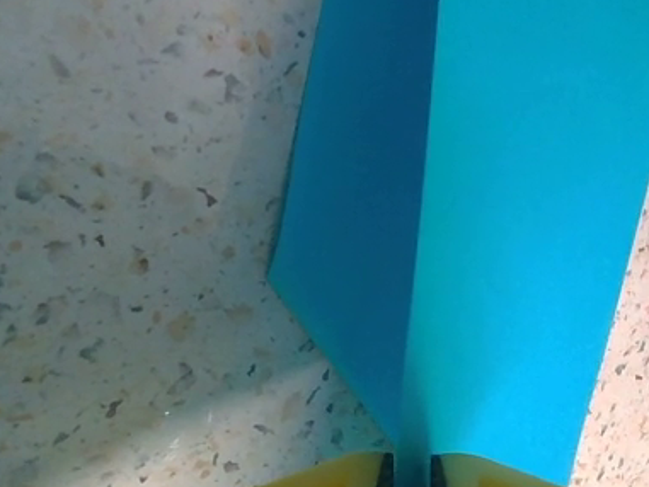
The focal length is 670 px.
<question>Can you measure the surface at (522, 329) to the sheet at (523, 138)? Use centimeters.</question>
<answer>4.0</answer>
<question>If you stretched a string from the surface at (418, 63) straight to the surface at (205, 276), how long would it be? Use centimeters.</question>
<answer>4.3</answer>
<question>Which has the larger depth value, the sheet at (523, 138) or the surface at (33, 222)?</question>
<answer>sheet at (523, 138)</answer>
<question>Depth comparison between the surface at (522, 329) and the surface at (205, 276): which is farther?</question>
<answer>surface at (522, 329)</answer>
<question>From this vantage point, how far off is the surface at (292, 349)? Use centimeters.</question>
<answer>11.0</answer>
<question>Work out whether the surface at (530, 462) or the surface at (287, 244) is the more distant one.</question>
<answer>surface at (530, 462)</answer>
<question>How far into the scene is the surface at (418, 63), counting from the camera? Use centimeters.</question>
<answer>9.5</answer>
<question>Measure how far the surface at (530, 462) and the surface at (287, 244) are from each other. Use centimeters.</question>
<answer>9.0</answer>
